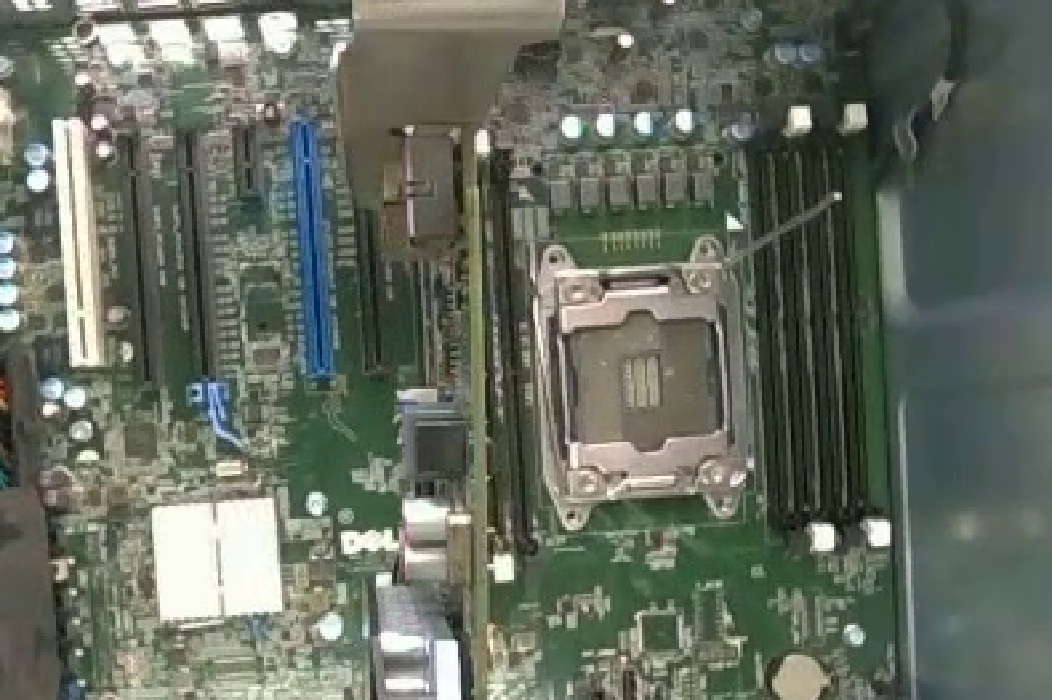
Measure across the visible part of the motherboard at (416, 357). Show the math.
True span ≈ 31.1 cm
Opposite edges: (42, 383), (876, 327)
Span in pixels = √((876 − 42)² + (383 − 327)²) = 836 px
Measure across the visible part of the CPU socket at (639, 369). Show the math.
True span ≈ 8.5 cm
Opposite edges: (634, 268), (647, 496)
Span in pixels = √((647 − 634)² + (496 − 268)²) = 228 px
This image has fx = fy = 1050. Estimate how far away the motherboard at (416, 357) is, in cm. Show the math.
Depth = focal length × true span ÷ span in pixels = 1050 × 31.1 ÷ 836 = 39.1 cm
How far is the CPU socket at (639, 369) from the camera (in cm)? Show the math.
Depth = focal length × true span ÷ span in pixels = 1050 × 8.5 ÷ 228 = 39.1 cm
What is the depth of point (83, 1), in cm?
36.8
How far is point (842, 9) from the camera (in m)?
0.39
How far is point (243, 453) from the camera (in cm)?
38.8
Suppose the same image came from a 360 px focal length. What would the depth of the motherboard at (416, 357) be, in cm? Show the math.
Depth = focal length × true span ÷ span in pixels = 360 × 31.1 ÷ 836 = 13.4 cm
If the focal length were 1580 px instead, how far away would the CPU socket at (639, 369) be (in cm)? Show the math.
Depth = focal length × true span ÷ span in pixels = 1580 × 8.5 ÷ 228 = 58.9 cm
